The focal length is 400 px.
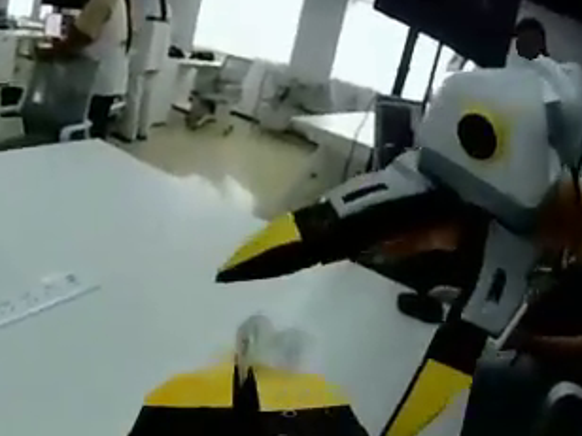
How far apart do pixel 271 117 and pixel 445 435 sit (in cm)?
483.2

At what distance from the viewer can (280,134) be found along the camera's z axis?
203.05 inches

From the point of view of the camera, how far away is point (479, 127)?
16.3cm

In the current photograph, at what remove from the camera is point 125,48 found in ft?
6.724

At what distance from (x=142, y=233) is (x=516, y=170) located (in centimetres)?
71.2

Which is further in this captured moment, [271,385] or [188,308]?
[188,308]

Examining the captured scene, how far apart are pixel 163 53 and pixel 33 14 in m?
3.614

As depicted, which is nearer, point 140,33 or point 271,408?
point 271,408

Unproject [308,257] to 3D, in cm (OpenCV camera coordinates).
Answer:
(0.9, 2.0, 20.6)

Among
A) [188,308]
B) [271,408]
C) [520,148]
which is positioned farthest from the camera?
[188,308]

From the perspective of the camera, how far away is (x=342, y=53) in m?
4.670

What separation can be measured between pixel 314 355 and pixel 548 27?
4.639m

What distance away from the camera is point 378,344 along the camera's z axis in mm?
634

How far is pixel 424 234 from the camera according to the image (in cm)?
22.2

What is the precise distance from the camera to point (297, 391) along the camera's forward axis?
0.089 m

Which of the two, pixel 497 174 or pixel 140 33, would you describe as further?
pixel 140 33

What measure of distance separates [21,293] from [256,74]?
481.6cm

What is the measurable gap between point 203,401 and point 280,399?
18mm

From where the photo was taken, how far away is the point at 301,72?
492.6 cm

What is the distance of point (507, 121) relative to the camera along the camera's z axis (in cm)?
15.4

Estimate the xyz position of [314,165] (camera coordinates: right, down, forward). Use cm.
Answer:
(26.1, -57.3, 435.0)

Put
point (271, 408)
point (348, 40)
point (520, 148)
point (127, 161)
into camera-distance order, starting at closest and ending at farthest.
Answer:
point (271, 408) < point (520, 148) < point (127, 161) < point (348, 40)

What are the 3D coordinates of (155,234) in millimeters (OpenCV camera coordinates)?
(-265, 36, 760)
